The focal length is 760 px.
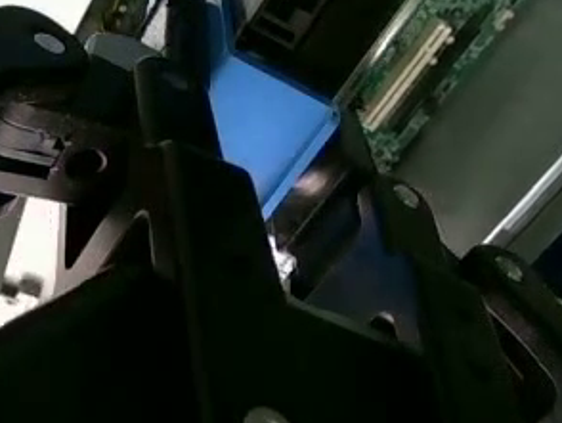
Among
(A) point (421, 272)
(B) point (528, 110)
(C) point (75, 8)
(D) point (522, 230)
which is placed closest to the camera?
(A) point (421, 272)

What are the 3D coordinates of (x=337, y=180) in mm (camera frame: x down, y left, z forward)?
(-6, -10, 135)

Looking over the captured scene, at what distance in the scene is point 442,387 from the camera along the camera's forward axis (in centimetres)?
8.7

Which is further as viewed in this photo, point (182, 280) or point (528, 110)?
point (528, 110)

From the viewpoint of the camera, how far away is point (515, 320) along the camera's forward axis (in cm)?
11.9

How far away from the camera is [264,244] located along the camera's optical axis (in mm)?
90

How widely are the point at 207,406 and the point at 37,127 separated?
0.050 metres

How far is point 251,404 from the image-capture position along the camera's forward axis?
0.232 ft

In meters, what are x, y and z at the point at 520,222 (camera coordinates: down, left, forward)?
(0.005, -0.119, 0.397)

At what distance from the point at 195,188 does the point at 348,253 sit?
4.1cm

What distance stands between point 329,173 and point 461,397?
58mm

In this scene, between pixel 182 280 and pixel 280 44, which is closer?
pixel 182 280

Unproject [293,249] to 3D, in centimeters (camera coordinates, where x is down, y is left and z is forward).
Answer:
(0.7, -0.2, 13.7)

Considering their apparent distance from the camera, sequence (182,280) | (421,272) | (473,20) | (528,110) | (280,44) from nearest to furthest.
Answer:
(182,280), (421,272), (280,44), (528,110), (473,20)

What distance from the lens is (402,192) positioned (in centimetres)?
13.0

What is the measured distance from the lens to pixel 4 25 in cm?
9.9

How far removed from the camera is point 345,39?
5.31 inches

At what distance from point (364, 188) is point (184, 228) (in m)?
0.053

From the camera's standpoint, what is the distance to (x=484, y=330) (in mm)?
100

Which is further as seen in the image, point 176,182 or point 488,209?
point 488,209

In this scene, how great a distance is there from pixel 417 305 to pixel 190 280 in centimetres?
3.4

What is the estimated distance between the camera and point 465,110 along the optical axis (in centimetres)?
50.1
